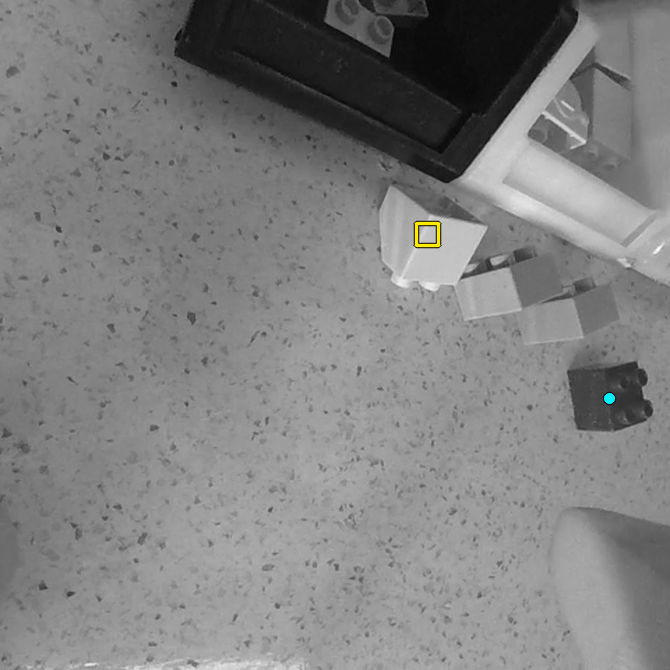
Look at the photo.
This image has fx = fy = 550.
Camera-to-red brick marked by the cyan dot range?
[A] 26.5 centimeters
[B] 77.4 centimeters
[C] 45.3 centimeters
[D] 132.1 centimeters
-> A
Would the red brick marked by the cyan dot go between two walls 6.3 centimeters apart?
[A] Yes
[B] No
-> A
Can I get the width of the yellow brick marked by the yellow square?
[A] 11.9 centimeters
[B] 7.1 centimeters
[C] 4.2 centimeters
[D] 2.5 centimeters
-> C
